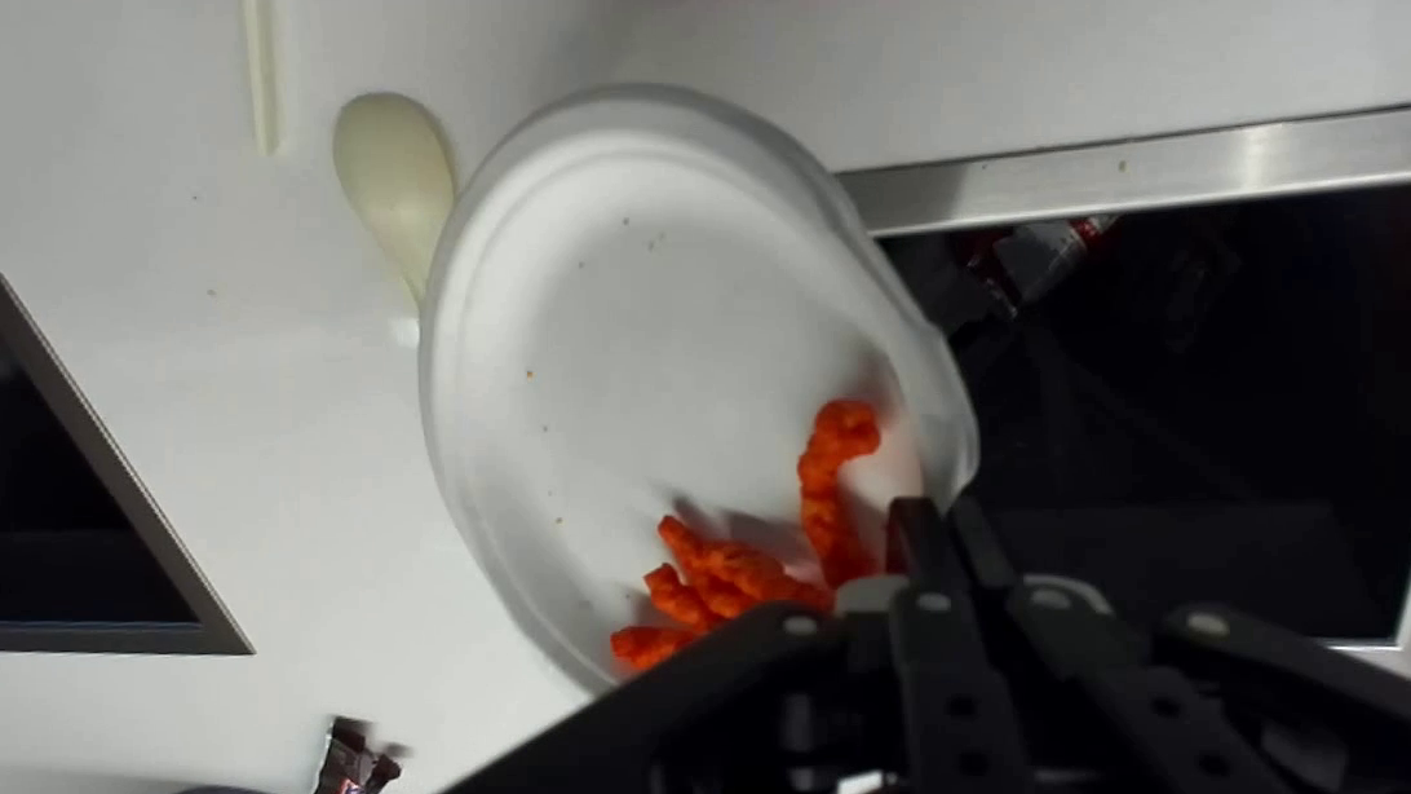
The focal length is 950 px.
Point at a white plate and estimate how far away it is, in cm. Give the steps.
Pixel: (671, 301)
Endpoints: (531, 119), (760, 544)
Span in pixels = sqrt((760 - 531)**2 + (544 - 119)**2) = 483 px
Actual span ~ 9.7 cm
Distance from the camera = focal length * actual span / span in pixels = 950 * 9.7 / 483 = 19.1 cm
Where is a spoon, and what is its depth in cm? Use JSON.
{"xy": [389, 146], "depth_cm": 26.8}
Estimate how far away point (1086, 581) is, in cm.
31.7
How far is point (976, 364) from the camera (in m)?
0.277
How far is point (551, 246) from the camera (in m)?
0.193
